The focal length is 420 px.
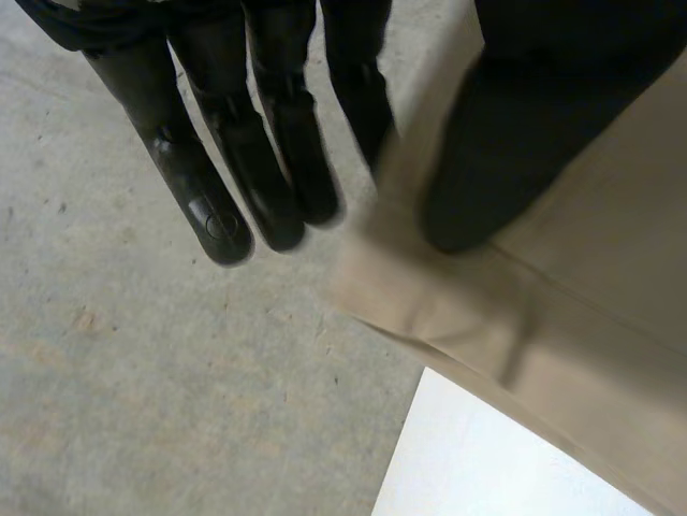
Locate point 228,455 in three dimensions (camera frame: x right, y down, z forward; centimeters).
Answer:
(-14.2, 23.5, 50.9)

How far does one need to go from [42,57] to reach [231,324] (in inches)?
15.98

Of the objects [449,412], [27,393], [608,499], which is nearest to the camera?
[608,499]

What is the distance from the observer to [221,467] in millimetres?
508

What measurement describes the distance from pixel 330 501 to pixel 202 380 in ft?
0.712

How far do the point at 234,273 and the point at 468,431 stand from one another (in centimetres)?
32.2

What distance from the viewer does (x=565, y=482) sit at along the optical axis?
0.226m

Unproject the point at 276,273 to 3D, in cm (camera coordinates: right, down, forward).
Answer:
(-8.5, 1.5, 52.8)

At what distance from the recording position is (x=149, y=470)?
1.641 feet

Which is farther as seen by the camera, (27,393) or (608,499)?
(27,393)

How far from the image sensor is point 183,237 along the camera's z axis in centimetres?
52.1

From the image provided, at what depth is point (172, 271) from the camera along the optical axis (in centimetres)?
51.7

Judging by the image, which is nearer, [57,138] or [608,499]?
[608,499]

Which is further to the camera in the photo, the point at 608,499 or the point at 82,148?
the point at 82,148

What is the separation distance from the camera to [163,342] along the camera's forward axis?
1.675 feet

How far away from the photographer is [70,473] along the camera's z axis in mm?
492

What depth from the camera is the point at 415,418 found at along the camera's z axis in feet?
1.621

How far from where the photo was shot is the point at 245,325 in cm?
52.1

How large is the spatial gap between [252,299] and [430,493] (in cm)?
29.1

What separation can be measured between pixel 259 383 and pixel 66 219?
1.012 feet

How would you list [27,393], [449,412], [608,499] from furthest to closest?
1. [27,393]
2. [449,412]
3. [608,499]

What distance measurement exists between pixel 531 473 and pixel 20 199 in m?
0.601

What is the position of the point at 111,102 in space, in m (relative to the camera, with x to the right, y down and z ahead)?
(-0.292, -0.199, 0.523)
